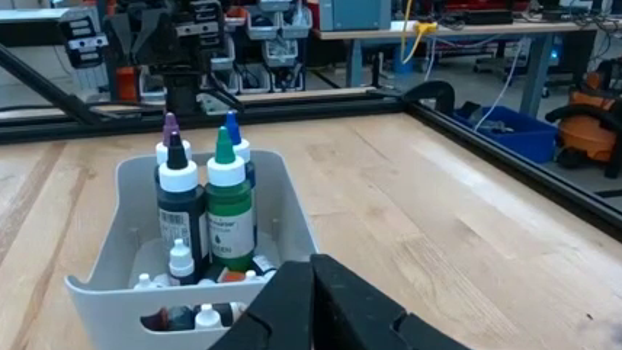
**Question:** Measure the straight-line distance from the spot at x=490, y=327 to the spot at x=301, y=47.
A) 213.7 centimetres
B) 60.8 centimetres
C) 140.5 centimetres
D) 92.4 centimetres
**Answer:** A) 213.7 centimetres

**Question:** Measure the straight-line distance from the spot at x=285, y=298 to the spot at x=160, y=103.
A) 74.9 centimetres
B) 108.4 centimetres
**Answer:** A) 74.9 centimetres

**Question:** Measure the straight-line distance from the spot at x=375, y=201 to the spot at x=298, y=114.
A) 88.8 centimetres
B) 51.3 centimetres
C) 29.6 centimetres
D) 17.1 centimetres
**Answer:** C) 29.6 centimetres

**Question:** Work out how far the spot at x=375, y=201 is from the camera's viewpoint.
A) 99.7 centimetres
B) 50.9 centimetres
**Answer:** B) 50.9 centimetres

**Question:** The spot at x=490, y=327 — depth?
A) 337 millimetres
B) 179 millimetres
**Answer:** A) 337 millimetres

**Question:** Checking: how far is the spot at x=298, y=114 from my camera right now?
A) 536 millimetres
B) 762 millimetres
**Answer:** B) 762 millimetres

